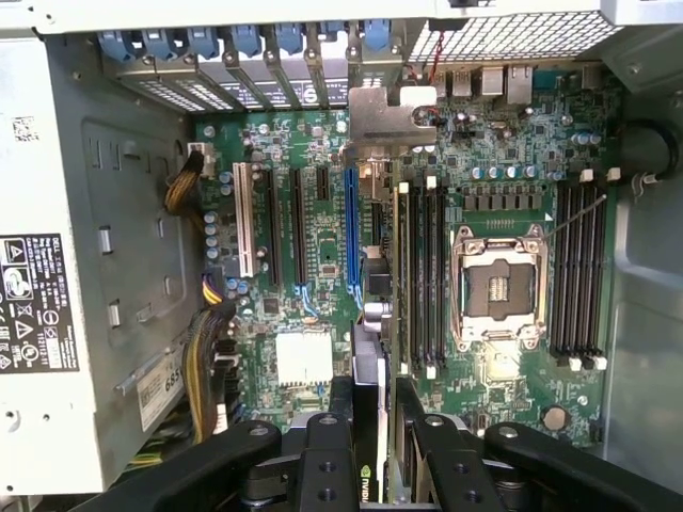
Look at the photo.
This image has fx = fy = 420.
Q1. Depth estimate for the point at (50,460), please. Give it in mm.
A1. 203 mm.

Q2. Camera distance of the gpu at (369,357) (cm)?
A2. 15.8 cm.

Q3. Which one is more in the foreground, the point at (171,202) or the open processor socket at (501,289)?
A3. The point at (171,202).

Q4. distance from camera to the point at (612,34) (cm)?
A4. 23.2 cm.

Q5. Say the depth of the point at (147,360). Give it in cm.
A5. 24.9 cm.

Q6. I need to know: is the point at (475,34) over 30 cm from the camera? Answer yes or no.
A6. No.

